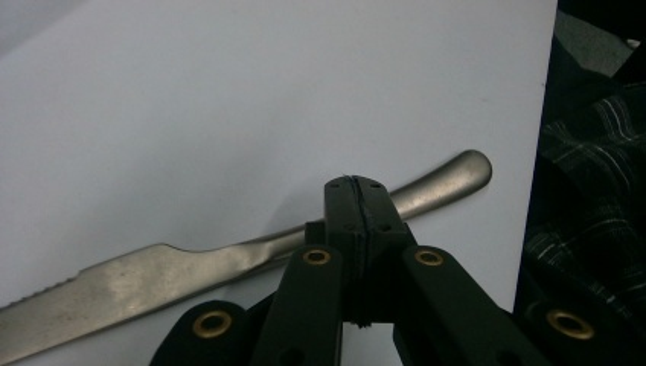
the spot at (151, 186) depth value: 5.0 inches.
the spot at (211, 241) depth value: 4.8 inches.
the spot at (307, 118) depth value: 6.1 inches.
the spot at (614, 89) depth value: 11.7 inches.
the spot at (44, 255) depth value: 4.3 inches.
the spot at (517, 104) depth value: 7.2 inches.
